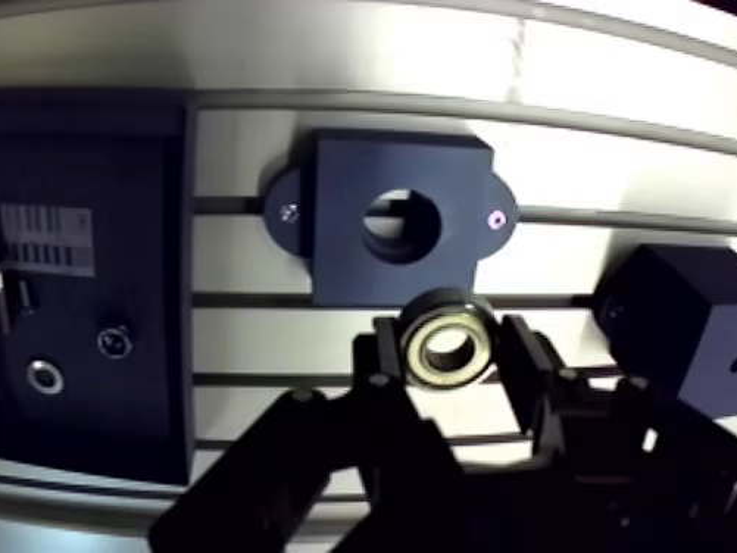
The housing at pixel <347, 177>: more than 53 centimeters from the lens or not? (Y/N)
N
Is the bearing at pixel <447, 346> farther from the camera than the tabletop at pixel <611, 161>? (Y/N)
N
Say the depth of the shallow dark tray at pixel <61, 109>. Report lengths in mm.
195 millimeters
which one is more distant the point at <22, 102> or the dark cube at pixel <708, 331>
the dark cube at pixel <708, 331>
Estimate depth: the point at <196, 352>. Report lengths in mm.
288 millimeters
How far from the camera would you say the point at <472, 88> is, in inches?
9.5 inches
